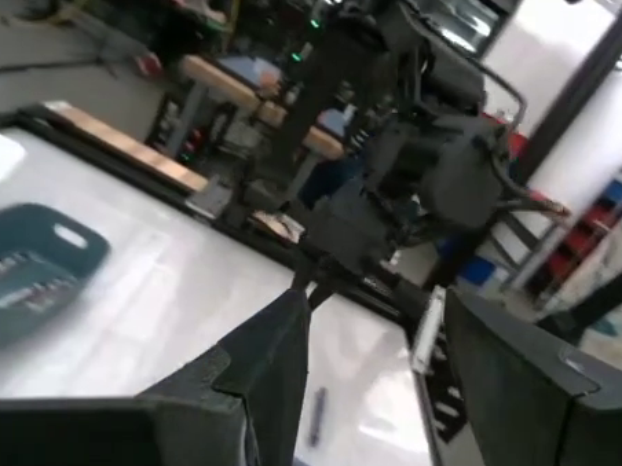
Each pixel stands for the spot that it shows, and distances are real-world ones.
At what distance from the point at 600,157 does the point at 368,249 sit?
14.359 feet

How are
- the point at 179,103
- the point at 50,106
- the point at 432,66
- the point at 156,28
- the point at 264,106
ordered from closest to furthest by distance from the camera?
1. the point at 432,66
2. the point at 50,106
3. the point at 264,106
4. the point at 179,103
5. the point at 156,28

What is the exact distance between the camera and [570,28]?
453.8 centimetres

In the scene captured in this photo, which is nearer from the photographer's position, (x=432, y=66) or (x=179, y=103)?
(x=432, y=66)

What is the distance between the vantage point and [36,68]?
3.133m

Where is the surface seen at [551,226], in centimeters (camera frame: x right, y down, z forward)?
(208.9, -6.1, 374.6)

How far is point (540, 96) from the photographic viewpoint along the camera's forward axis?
4.720 m

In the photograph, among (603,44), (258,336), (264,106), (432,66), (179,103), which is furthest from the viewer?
(179,103)

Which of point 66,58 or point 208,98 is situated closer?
point 208,98

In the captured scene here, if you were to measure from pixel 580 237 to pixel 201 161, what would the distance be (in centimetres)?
335.0

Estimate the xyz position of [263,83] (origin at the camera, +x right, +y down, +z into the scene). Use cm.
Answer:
(-24.0, -76.9, 229.7)

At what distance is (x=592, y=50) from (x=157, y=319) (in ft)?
2.365

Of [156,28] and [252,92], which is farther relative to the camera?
[156,28]

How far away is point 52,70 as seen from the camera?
3210 millimetres

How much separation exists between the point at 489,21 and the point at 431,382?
5152mm

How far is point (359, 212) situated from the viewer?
0.354 metres

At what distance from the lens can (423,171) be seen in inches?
12.62

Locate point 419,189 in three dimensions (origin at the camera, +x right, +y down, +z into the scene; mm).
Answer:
(80, -32, 323)

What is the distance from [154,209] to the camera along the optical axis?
72.8cm

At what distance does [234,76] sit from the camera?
217.7 cm

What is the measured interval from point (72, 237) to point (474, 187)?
0.417m

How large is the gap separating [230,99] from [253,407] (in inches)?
84.21

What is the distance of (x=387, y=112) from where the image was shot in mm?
373
